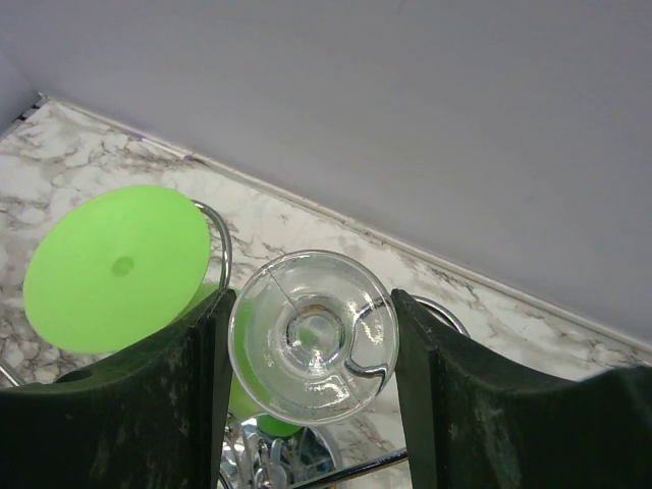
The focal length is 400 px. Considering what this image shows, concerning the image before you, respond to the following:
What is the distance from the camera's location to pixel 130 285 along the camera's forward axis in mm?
158

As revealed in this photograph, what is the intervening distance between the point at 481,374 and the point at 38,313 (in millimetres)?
160

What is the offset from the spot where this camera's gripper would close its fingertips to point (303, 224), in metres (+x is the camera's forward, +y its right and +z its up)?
(0.417, -0.031, 0.052)

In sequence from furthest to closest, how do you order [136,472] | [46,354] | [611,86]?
[46,354] → [611,86] → [136,472]

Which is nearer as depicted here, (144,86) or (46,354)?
(46,354)

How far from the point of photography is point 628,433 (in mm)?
33

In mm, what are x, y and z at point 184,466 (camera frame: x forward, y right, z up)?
(89, -33, -49)

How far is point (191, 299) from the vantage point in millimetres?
152

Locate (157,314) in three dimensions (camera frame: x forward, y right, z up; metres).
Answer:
(0.151, -0.065, -0.025)

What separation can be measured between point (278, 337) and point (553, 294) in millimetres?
482

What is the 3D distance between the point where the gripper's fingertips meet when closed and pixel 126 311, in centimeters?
7.2

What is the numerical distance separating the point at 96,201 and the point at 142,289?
5.1 centimetres

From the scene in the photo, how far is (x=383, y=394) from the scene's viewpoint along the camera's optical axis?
18.00 inches

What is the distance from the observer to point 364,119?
399 mm

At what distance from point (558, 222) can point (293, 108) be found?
0.30m

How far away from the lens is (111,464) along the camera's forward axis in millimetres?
63

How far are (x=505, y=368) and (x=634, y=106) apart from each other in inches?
11.44

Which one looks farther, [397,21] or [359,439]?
[359,439]

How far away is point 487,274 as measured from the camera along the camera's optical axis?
0.53m

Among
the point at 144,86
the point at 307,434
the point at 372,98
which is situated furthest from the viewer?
the point at 144,86

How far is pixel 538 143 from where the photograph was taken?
1.080 feet

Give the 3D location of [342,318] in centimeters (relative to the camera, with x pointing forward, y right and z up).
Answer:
(12.9, 0.4, -2.3)

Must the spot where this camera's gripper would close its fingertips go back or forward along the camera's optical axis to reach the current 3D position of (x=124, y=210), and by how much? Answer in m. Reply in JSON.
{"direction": "forward", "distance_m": 0.026}

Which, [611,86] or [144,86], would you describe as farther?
[144,86]

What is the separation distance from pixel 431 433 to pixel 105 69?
2.109ft

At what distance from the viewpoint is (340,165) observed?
1.595 feet

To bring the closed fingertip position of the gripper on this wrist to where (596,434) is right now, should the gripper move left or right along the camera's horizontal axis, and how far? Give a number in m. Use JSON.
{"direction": "right", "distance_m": 0.031}
